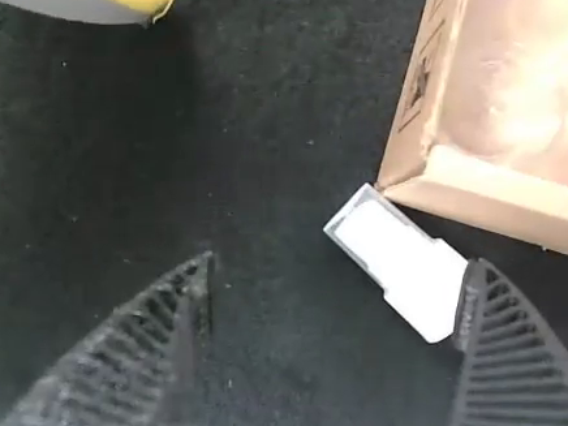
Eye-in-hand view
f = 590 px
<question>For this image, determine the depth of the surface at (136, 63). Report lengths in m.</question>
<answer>The surface at (136, 63) sits about 0.17 m away.</answer>
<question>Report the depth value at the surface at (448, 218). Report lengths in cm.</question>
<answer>I'd say 17 cm.</answer>
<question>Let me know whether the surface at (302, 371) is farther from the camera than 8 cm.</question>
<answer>Yes</answer>
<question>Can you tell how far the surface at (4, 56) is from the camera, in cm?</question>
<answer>Depth: 17 cm.</answer>
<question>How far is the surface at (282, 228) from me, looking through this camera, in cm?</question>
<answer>Close to 17 cm.</answer>
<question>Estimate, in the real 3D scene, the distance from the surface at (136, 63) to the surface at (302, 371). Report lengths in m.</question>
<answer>Roughly 0.10 m.</answer>
